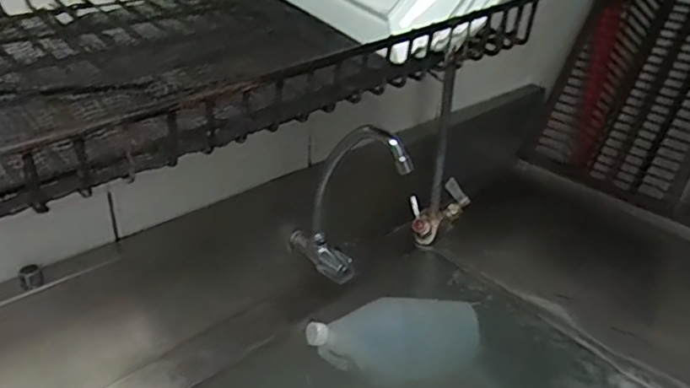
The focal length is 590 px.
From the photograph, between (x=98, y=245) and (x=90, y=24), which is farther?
(x=98, y=245)

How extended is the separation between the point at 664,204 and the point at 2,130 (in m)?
1.11

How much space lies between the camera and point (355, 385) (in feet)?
2.76

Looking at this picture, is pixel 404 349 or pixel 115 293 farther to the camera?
pixel 404 349

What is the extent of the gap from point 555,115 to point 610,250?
0.32 metres

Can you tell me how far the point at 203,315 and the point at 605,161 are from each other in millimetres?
945

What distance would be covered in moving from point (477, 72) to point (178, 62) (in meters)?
0.92

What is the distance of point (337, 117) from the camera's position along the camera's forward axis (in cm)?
85.9

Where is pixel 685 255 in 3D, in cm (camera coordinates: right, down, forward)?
(65.0, 11.7, 111.9)

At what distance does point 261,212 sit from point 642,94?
941 mm

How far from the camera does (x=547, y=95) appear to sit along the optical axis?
1.21 metres

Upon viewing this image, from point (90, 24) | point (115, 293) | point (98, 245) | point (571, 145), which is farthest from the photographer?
point (571, 145)

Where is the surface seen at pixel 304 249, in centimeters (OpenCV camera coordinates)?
(-5.9, 8.1, 85.6)

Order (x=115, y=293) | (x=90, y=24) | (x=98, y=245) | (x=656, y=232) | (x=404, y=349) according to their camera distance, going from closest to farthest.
(x=90, y=24), (x=98, y=245), (x=115, y=293), (x=404, y=349), (x=656, y=232)

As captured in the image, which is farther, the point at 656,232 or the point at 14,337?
the point at 656,232

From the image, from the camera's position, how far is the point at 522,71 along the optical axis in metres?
1.19

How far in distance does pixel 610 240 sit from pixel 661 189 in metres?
0.18

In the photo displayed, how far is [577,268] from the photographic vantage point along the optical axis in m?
1.38

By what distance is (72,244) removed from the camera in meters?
0.66

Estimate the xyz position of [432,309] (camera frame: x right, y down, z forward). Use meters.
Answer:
(0.132, 0.175, 0.886)

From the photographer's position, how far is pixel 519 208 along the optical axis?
140.1cm

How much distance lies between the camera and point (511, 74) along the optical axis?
1211 mm

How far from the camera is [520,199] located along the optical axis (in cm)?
138.9
